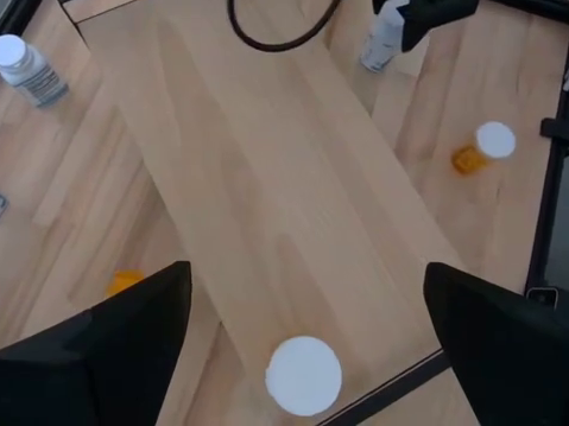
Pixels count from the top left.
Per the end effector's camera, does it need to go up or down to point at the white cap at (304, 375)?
down
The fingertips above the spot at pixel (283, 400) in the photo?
yes
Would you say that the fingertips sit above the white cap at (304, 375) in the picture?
yes
